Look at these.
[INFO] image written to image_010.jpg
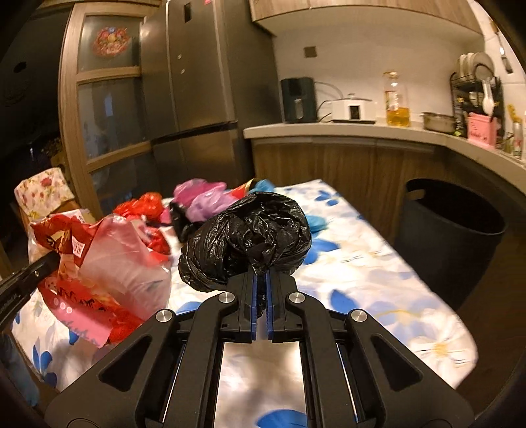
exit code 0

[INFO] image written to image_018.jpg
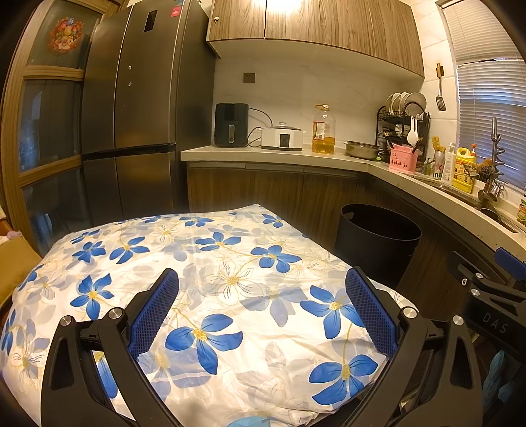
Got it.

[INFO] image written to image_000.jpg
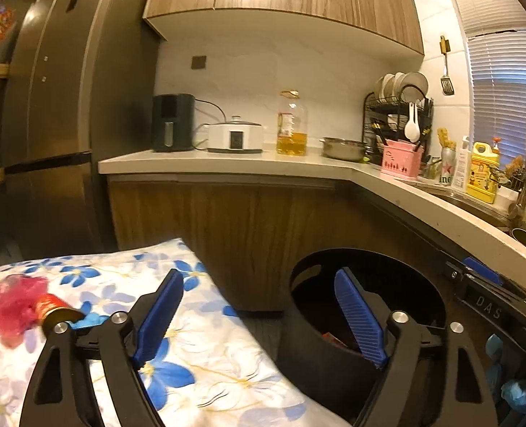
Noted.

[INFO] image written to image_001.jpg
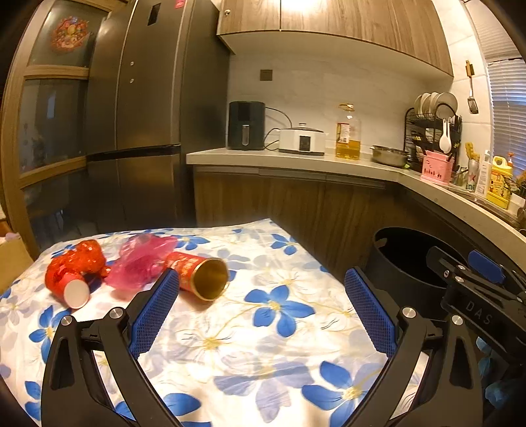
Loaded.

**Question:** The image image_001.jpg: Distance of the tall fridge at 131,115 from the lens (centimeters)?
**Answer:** It's roughly 72.1 centimetres from the lens.

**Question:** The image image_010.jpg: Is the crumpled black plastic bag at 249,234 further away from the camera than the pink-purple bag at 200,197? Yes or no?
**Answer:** No.

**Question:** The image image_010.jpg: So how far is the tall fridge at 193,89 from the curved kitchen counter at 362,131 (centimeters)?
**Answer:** approx 83.4 centimetres

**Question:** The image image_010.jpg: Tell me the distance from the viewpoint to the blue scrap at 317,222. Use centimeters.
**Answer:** The blue scrap at 317,222 sits about 33.3 centimetres away.

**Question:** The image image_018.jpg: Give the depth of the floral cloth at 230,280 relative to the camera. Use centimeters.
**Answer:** Its depth is about 33.6 centimetres.

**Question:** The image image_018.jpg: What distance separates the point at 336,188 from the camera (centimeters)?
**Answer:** It's roughly 102.2 centimetres from the lens.

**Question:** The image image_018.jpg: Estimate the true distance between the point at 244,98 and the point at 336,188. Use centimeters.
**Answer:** Approximately 96.5 centimetres.

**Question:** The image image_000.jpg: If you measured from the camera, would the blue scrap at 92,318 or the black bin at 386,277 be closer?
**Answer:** The blue scrap sits closer.

